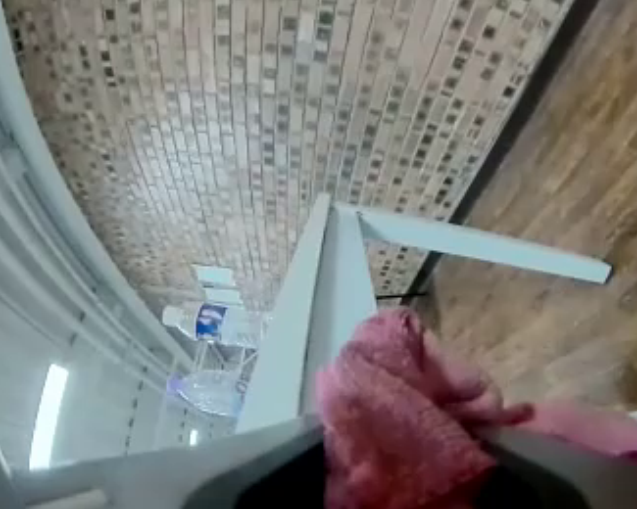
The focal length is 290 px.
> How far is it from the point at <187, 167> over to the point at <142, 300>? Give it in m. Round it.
Best guess: 1.84 m.
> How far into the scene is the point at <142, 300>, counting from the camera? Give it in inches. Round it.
109 in or so.
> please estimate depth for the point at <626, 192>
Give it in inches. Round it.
Maybe 20 in.
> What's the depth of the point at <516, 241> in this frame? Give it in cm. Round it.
55 cm or so.
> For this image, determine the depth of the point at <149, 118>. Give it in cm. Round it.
That's 129 cm.
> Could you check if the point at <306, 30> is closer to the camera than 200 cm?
Yes.
